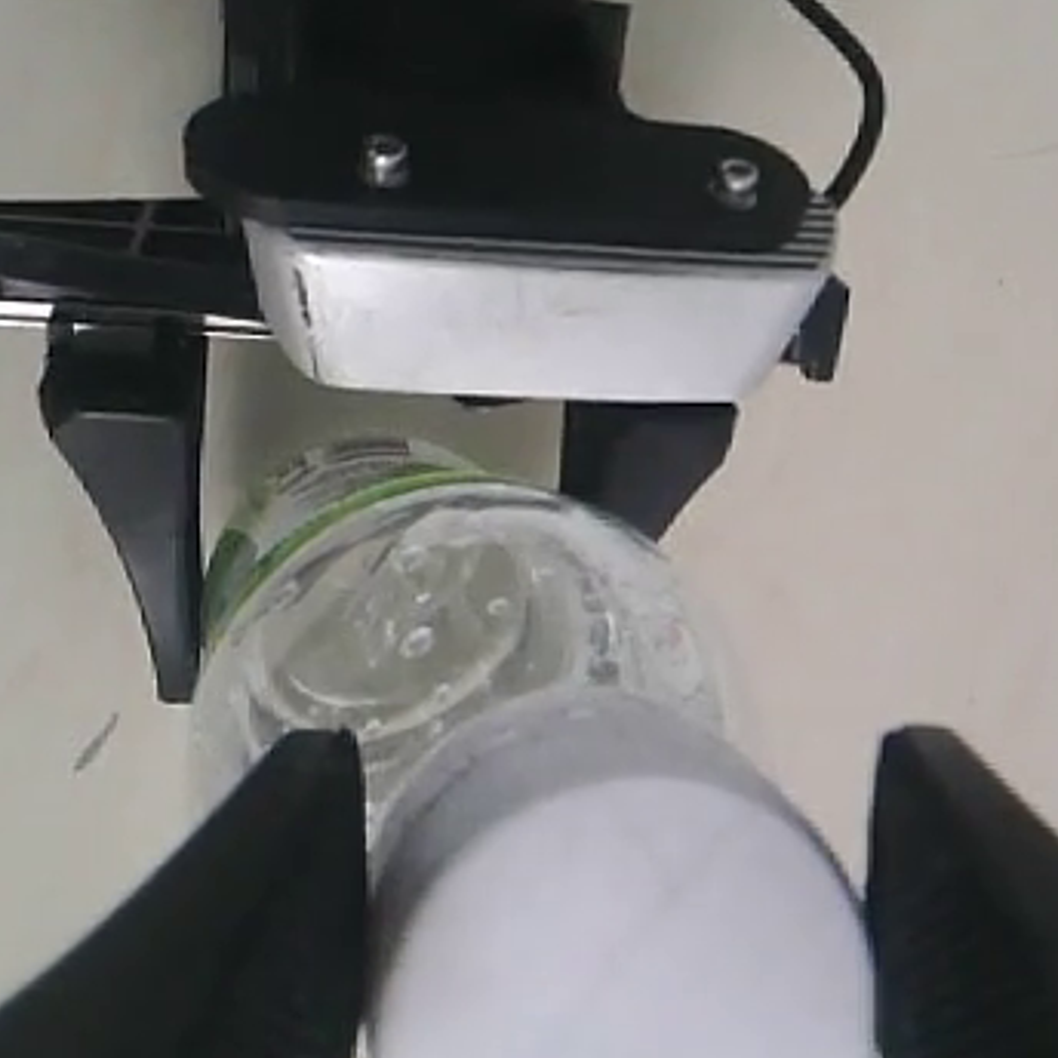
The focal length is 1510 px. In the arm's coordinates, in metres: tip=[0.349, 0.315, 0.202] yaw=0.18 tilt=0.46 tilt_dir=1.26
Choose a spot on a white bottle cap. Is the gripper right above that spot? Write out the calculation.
White bottle cap: pixel (619, 1004)
Going straight down, the gripper lands at: (623, 849)
Error right in the image ≈ -0.004 m
Error up in the image ≈ -0.006 m
Image right, in the arm's axes = (cos(yaw), sin(yaw)) = (cos(0.18), sin(0.18)) = (0.984, 0.179)
Image up, in the arm's axes = (-sin(yaw), cos(yaw)) = (-0.179, 0.984)
Move = error right × image right + error up × image up = -0.004 × (0.984, 0.179) + (-0.006) × (-0.179, 0.984) = (-0.003, -0.007) m
Goal = tip + move = (0.349, 0.315) + (-0.003, -0.007) = (0.346, 0.308) m
Length of the move = √((-0.003)² + (-0.007)²) = 0.008 m
Lined up (within 0.02 m)? 0.008 < 0.02, so yes
